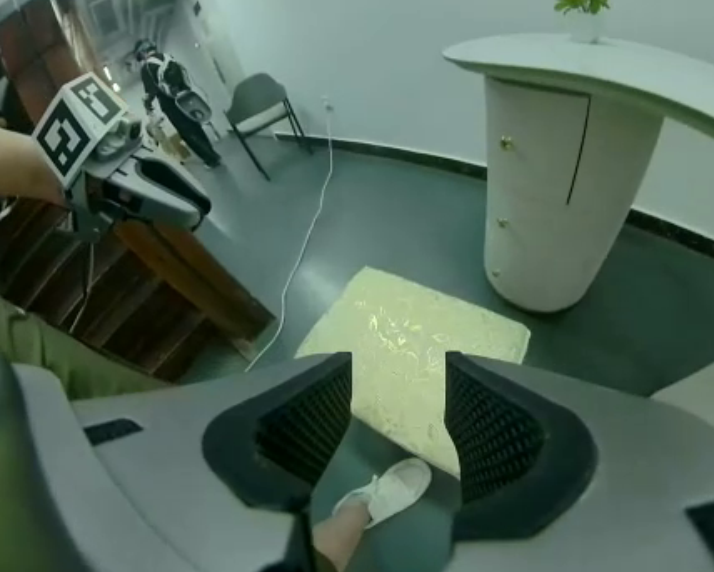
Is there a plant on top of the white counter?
Yes, there is.

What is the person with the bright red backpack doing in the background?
The backpack isn't bright red; the person in the background is in dark clothes and carries a greyish bag while standing.

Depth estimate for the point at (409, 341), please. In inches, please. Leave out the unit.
17.4

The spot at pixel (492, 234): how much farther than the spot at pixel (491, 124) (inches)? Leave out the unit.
9.2

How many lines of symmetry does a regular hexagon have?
A regular hexagon has six lines of symmetry.

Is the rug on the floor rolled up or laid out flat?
Laid out flat.

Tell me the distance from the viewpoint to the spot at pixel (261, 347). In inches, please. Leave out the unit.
43.1

